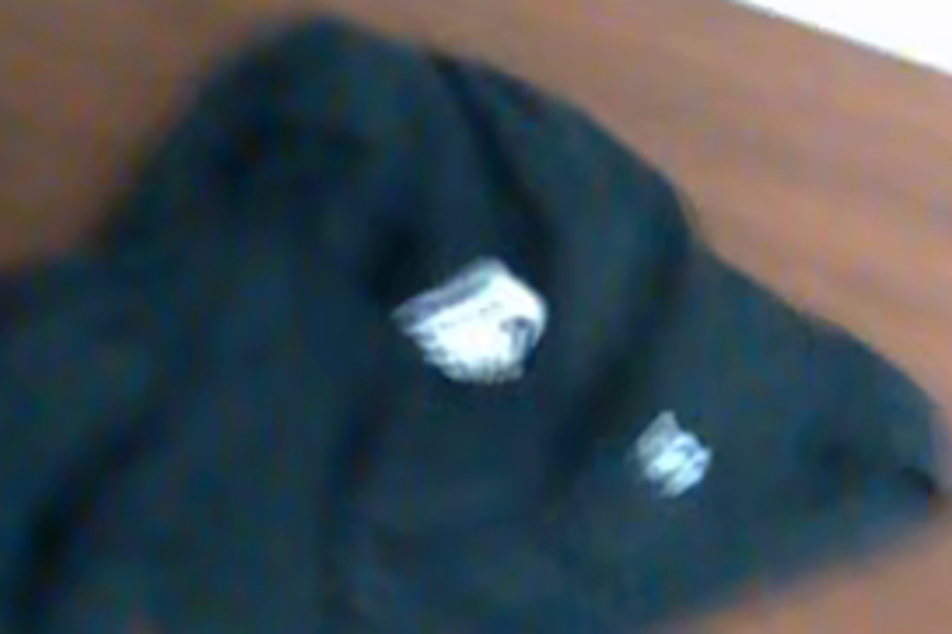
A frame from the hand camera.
Edge to edge, the small white label at <474, 320> spans 3.4 cm.
In camera coordinates, the black cloth has a depth of 31.9 cm.
